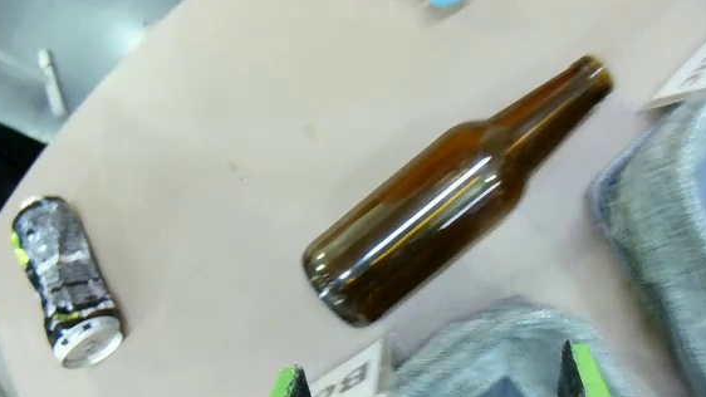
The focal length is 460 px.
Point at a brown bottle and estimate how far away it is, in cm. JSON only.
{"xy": [450, 195], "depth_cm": 20.9}
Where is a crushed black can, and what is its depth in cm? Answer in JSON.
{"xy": [64, 280], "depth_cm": 28.4}
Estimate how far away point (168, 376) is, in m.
0.298
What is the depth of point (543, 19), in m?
0.252
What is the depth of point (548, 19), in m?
0.252
